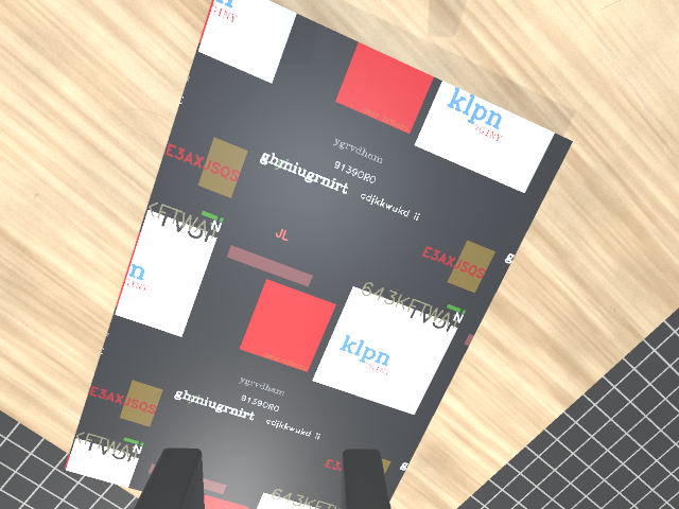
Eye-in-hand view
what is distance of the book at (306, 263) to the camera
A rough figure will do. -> The camera is 8 inches from the book at (306, 263).
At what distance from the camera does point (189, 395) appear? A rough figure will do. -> 8 inches.
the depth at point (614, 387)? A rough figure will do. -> Around 9 inches.
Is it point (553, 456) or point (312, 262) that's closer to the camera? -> Point (312, 262), I think.
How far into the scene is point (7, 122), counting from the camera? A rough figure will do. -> Point (7, 122) sits about 7 inches away.
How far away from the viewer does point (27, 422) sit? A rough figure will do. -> I'd say 8 inches.
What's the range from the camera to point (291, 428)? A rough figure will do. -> Estimated at 8 inches.
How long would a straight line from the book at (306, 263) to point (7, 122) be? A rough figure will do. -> My estimate is 5 inches.
